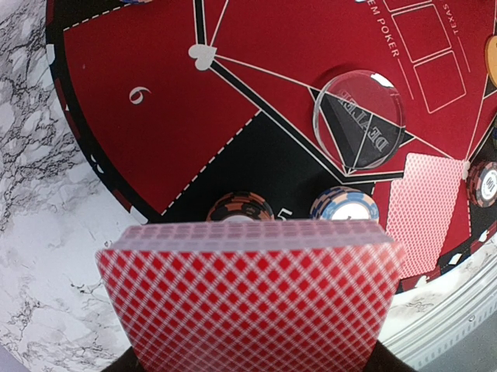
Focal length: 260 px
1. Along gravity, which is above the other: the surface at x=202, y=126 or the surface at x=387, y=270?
the surface at x=387, y=270
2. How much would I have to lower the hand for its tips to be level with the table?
80 millimetres
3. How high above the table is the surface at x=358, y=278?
115 millimetres
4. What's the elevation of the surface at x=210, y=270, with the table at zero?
114 millimetres
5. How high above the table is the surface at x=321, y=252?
115 millimetres
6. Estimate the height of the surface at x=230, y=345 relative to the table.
113 millimetres
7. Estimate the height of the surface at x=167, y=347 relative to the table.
112 millimetres
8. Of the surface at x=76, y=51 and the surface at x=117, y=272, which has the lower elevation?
the surface at x=76, y=51
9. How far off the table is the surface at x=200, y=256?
113 millimetres
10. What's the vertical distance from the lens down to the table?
152 millimetres
